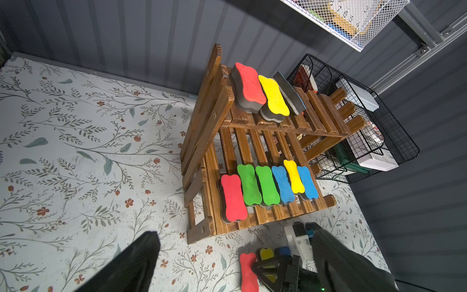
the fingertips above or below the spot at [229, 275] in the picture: above
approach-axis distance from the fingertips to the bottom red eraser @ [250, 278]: 0.13 metres
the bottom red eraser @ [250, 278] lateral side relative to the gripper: right
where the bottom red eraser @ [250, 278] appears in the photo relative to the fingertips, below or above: below
